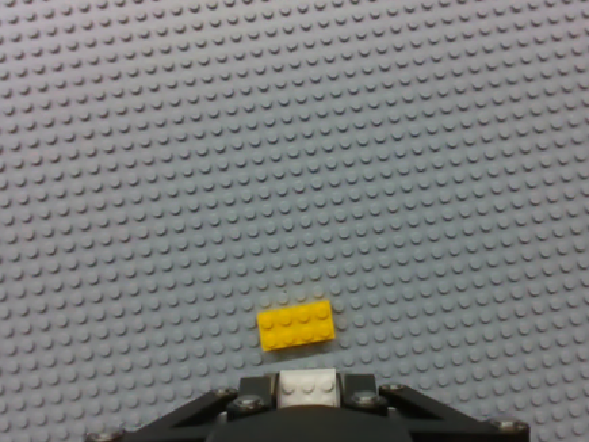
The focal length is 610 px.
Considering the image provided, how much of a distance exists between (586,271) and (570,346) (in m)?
0.034

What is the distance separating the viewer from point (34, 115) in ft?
0.907

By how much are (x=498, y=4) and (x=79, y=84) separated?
0.192m

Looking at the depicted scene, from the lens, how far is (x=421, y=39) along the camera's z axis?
0.904 ft

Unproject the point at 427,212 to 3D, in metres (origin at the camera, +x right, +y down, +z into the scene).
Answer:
(0.060, -0.004, 0.274)

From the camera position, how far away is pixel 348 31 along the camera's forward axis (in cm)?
27.6

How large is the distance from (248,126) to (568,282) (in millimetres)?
160

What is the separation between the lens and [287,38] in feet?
0.907

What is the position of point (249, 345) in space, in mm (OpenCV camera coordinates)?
(-20, 55, 272)

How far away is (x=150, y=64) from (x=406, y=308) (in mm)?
158

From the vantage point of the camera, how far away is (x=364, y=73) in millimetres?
277

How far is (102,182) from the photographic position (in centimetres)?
27.5

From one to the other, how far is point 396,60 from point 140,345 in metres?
0.170

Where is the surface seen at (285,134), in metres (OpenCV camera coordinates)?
(-0.004, -0.039, 0.274)

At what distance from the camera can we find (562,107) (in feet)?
0.903

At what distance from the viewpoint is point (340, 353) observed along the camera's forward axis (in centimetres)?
27.3

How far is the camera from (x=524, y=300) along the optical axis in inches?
10.75

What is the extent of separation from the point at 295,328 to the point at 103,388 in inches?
3.48
